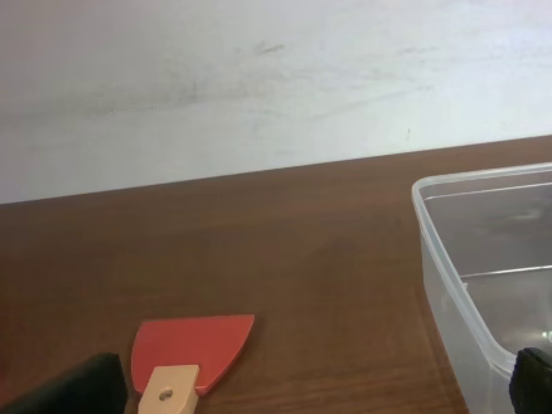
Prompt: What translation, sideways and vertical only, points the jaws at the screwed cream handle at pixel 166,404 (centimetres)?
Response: 10.2 cm to the left / 15.2 cm down

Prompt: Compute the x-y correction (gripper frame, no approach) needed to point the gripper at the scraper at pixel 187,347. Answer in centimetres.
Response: 10.3 cm to the left / 14.8 cm down

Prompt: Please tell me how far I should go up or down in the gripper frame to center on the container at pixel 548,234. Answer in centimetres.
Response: 8.5 cm down

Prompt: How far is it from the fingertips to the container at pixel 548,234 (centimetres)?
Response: 31.8 cm

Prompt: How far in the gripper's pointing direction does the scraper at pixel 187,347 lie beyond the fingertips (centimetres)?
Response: 16.9 cm

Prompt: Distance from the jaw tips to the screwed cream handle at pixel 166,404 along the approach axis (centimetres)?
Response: 11.9 cm

